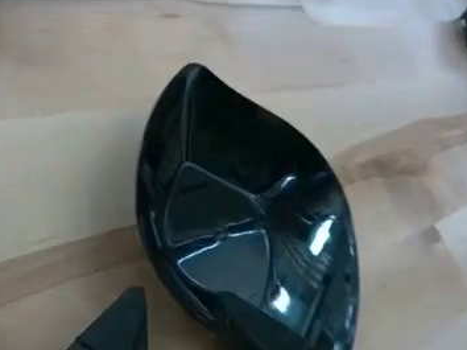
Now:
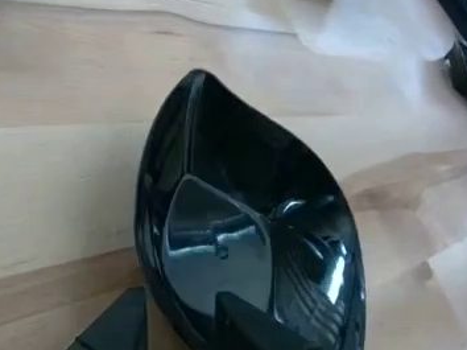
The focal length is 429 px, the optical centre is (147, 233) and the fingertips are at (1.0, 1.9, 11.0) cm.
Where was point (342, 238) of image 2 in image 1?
[333, 212]
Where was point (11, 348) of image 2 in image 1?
[46, 312]
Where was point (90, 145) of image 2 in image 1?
[104, 130]
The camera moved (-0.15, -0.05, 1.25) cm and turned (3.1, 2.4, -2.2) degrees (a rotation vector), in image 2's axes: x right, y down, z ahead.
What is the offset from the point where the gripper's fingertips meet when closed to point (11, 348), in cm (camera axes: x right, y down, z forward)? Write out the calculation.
Same point in image 1: (46, 312)
Lens distortion: small
Corrected for the turn = (46, 312) rotated by (-3.1, -2.4, 2.2) degrees = (22, 333)
Shift in y = 333 - 348 = -15 px
Pixels from centre = 333 - 233 = 100 px
Depth = (focal length * move down - pixels from centre * move ahead) / shift = (429 * (-0.05) - 100 * 1.25) / (-15) = (-21.45 - 125) / (-15) = -146.45 / (-15) = 9.8 cm
Right of the camera = (x - centre x) * depth / focal length = (11 - 147) * 9.8 / 429 = -3.1 cm
Down from the camera = (y - centre y) * depth / focal length = (348 - 233) * 9.8 / 429 = 2.6 cm
Offset = (right, down, depth) - fingertips = (-3.1, 2.6, 9.8) - (1.0, 1.9, 11.0) = (-4.1, 0.7, -1.2) cm
Between the fingers? maybe
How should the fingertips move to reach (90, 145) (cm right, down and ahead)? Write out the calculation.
Same point in image 1: (104, 130)
Lens distortion: small
Corrected for the turn = (104, 130) rotated by (-3.1, -2.4, 2.2) degrees = (90, 152)
Shift in y = 152 - 145 = 7 px, too small to triangulate
Depth by eye ≈ 13.7 cm
Right of the camera = (x - centre x) * depth / focal length = (90 - 147) * 13.7 / 429 = -1.8 cm
Down from the camera = (y - centre y) * depth / focal length = (145 - 233) * 13.7 / 429 = -2.8 cm
Offset = (right, down, depth) - fingertips = (-1.8, -2.8, 13.7) - (1.0, 1.9, 11.0) = (-2.8, -4.7, 2.7) cm
Between the fingers? no
